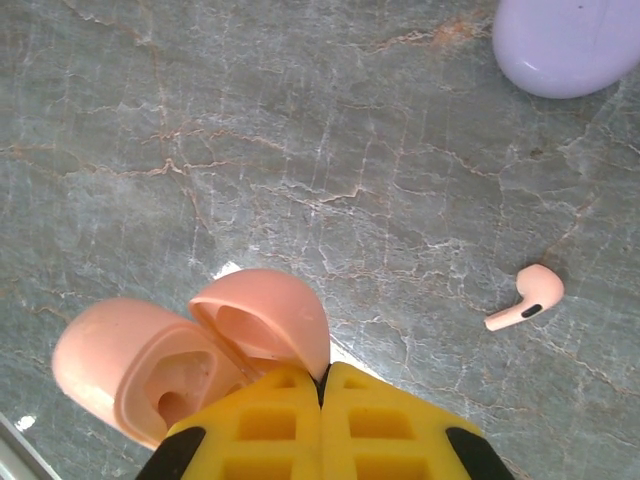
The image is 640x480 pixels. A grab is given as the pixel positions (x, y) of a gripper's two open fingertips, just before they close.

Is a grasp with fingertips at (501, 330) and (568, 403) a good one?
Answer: No

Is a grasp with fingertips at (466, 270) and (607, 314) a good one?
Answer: Yes

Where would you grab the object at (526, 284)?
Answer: [[485, 259], [547, 334]]

